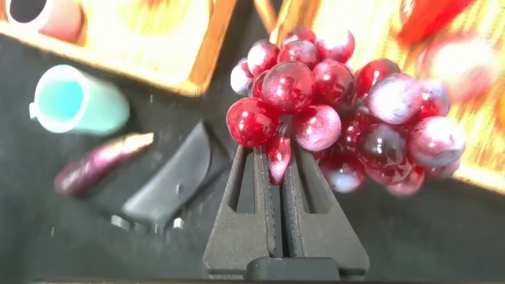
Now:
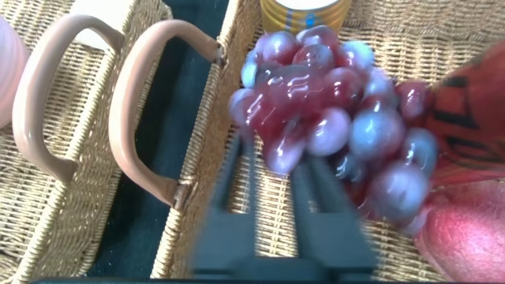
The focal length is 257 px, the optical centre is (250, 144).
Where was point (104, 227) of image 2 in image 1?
[215, 67]
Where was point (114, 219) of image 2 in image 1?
[221, 63]
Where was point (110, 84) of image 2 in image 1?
out of view
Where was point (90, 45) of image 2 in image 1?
out of view
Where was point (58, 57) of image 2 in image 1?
out of view
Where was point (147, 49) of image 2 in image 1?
out of view
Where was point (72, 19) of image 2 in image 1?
out of view
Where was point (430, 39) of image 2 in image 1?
out of view
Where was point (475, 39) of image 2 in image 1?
out of view
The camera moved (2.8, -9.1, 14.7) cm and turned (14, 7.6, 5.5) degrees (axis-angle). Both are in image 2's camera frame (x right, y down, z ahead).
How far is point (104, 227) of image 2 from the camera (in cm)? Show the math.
Same point in image 1: (215, 67)
Lens distortion: small
With the camera's turn undone = (215, 67) rotated by (-14, -7.6, -5.5) degrees = (177, 136)
Parallax in y = 136 − 227 = -91 px
Pixels from centre = 136 − 144 = -8 px
Depth = (focal length × move down − pixels from centre × move ahead) ÷ parallax = (257 × (-9.1) − (-8) × 14.7) ÷ (-91) = (-2338.7 − (-117.6)) ÷ (-91) = -2221.1 ÷ (-91) = 24.4 cm
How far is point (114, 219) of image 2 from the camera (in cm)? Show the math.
Same point in image 1: (221, 63)
Lens distortion: small
With the camera's turn undone = (221, 63) rotated by (-14, -7.6, -5.5) degrees = (183, 132)
Parallax in y = 132 − 219 = -87 px
Pixels from centre = 132 − 144 = -12 px
Depth = (focal length × move down − pixels from centre × move ahead) ÷ parallax = (257 × (-9.1) − (-12) × 14.7) ÷ (-87) = (-2338.7 − (-176.4)) ÷ (-87) = -2162.3 ÷ (-87) = 24.9 cm
